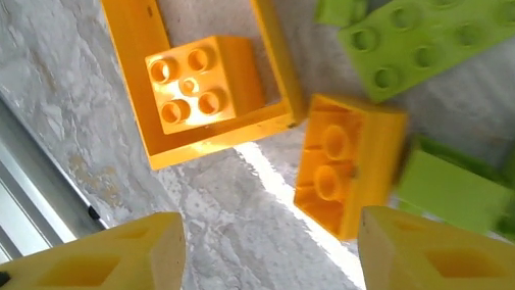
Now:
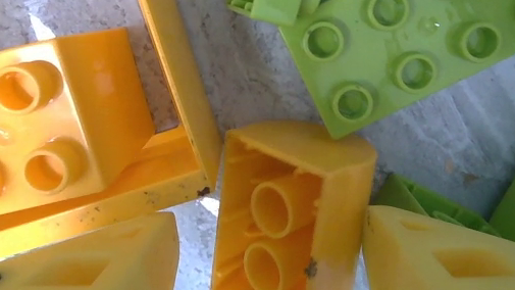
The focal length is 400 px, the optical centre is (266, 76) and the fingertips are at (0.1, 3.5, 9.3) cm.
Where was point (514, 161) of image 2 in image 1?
out of view
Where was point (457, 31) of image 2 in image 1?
[453, 29]
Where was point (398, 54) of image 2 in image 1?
[414, 46]
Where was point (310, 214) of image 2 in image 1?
[355, 139]
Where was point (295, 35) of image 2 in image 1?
[345, 36]
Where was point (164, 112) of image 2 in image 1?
[271, 91]
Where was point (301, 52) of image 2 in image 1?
[349, 46]
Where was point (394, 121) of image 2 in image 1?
[426, 95]
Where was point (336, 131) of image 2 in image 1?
[374, 97]
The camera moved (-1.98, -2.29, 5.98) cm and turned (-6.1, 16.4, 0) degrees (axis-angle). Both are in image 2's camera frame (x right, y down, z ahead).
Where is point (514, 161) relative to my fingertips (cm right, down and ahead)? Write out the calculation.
Same point in image 1: out of view, so can't triangulate
Estimated depth ~ 11.9 cm
Right of the camera = (x - centre x) * depth / focal length = (514 - 266) * 11.9 / 400 = 7.4 cm
Down from the camera = (y - centre y) * depth / focal length = (161 - 76) * 11.9 / 400 = 2.5 cm
From the fingertips = (right, down, depth) - fingertips = (7.4, 2.5, 11.9) - (0.1, 3.5, 9.3) = (7.3, -1.0, 2.6) cm
If I closed now, would that point be between the fingertips? no
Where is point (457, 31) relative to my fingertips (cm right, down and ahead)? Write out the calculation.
Same point in image 1: (453, 29)
Lens distortion: small
Corrected for the turn = (453, 29) rotated by (6.1, -16.4, 0) degrees = (329, -9)
Disparity in x = 329 - 457 = -128 px
Pixels from centre = 329 - 266 = 63 px
Depth = (focal length * move right - pixels from centre * move ahead) / disparity = (400 * (-1.98) - 63 * 5.98) / (-128) = (-792 - 376.74) / (-128) = -1168.74 / (-128) = 9.1 cm
Right of the camera = (x - centre x) * depth / focal length = (457 - 266) * 9.1 / 400 = 4.3 cm
Down from the camera = (y - centre y) * depth / focal length = (31 - 76) * 9.1 / 400 = -1.0 cm
From the fingertips = (right, down, depth) - fingertips = (4.3, -1.0, 9.1) - (0.1, 3.5, 9.3) = (4.2, -4.5, -0.2) cm
If I closed now, would that point be between the fingertips? no
